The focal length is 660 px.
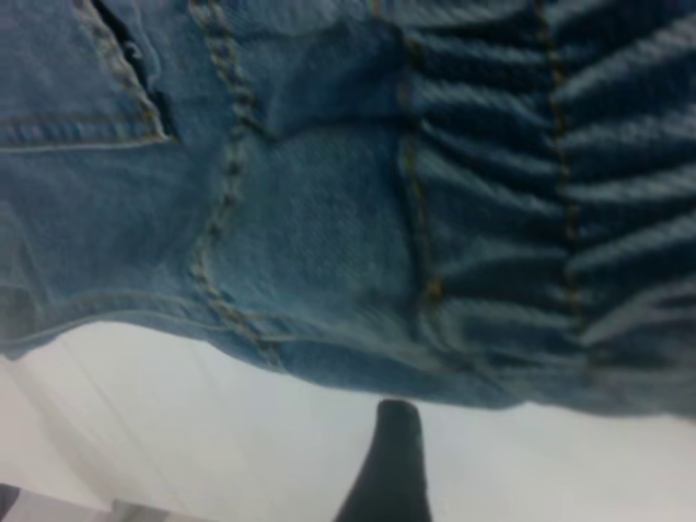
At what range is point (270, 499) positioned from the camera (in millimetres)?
364

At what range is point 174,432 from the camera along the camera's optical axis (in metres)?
0.388

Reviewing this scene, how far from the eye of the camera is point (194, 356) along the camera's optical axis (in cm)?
31.8

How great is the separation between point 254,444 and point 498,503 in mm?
137

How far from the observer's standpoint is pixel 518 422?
217 millimetres

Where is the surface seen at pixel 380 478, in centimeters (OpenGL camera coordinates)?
(0.5, -3.1, -9.6)

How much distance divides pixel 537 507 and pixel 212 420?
0.178 m

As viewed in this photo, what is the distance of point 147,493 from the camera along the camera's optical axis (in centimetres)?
48.4

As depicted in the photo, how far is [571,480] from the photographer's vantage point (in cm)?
21.8

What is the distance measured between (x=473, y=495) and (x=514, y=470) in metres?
0.031

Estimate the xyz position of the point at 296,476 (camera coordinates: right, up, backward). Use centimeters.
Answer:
(-2.6, -10.8, -33.3)

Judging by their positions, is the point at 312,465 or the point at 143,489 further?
the point at 143,489

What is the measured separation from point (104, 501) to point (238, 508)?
0.227 meters

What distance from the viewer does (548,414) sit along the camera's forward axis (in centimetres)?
20.6

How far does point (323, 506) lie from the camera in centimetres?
33.3

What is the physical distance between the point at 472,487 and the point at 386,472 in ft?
0.558

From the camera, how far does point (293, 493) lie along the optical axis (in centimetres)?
34.4

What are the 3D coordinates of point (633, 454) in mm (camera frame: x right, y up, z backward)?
(83, -56, -195)

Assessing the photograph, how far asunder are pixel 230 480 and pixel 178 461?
0.154ft
